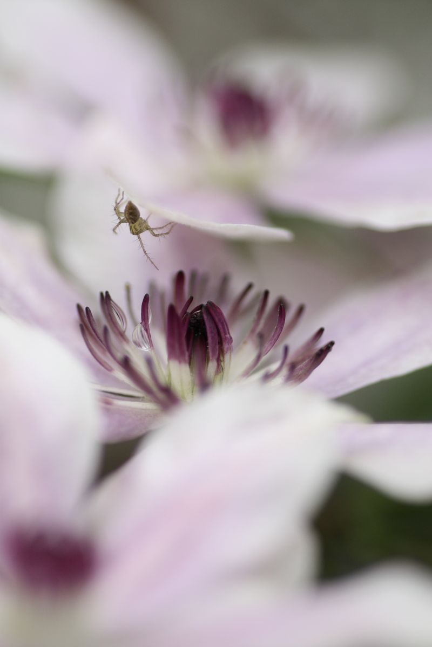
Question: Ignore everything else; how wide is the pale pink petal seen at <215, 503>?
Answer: Roughly 30 millimetres

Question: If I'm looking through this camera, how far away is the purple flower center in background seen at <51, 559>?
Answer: Roughly 200 millimetres

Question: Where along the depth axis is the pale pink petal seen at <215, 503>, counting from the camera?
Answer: Roughly 196 millimetres

